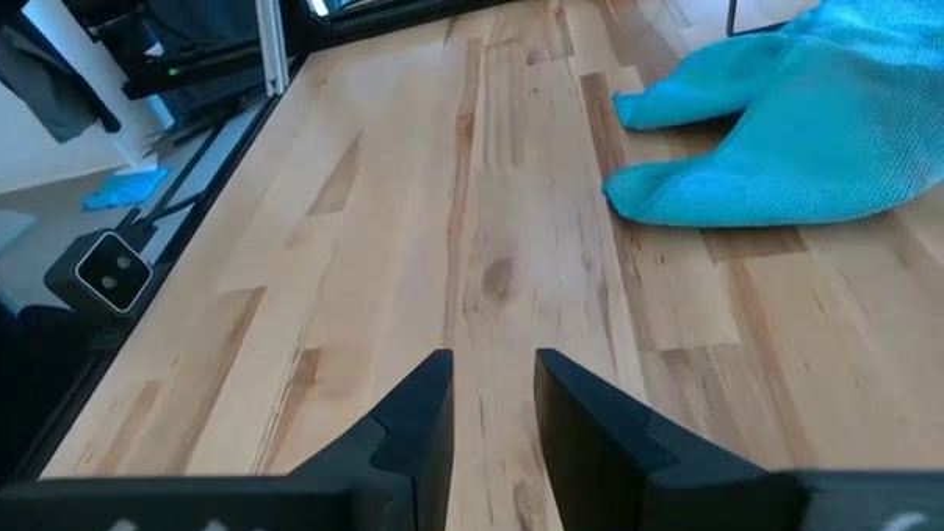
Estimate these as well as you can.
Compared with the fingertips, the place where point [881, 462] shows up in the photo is lower.
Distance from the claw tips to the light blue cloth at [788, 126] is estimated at 25.3 cm.
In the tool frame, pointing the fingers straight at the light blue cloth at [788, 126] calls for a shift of 16.7 cm to the right and 4.0 cm up.
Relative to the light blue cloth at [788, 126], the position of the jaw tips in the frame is lower.
